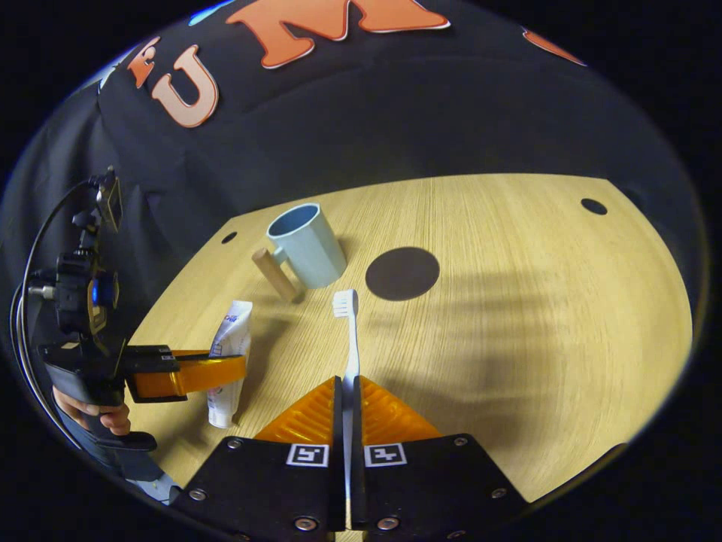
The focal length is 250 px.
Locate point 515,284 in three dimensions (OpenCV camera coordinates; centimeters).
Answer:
(16.9, 1.6, 22.4)

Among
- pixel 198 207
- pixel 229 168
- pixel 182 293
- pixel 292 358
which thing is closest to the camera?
pixel 292 358

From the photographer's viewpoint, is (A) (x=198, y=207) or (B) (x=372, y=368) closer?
(B) (x=372, y=368)

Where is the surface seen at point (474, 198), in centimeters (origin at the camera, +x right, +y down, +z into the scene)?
(19.6, -14.1, 36.5)

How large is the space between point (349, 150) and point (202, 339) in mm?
480

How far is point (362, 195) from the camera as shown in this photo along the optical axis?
484mm

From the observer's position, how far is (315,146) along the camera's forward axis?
1.456 feet

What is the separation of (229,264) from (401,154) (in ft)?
1.42

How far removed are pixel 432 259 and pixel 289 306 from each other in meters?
0.20

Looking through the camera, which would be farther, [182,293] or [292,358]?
[182,293]

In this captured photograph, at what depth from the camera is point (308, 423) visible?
0.277 ft

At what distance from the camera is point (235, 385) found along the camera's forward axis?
0.19 m

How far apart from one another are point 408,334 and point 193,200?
78.1 centimetres

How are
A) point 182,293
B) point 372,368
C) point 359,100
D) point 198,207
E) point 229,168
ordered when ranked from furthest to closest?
point 198,207
point 229,168
point 182,293
point 359,100
point 372,368

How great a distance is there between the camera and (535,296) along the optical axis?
0.20m

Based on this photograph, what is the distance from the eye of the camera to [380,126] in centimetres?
37.4

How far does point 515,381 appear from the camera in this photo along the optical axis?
15.2 cm

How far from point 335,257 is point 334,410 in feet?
0.74

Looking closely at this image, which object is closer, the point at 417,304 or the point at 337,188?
the point at 417,304

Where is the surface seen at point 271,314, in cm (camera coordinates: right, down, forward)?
(-11.9, 6.5, 30.0)

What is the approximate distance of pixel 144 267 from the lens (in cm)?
59.3

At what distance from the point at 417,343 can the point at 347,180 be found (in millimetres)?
434

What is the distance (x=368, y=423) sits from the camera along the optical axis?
3.44 inches
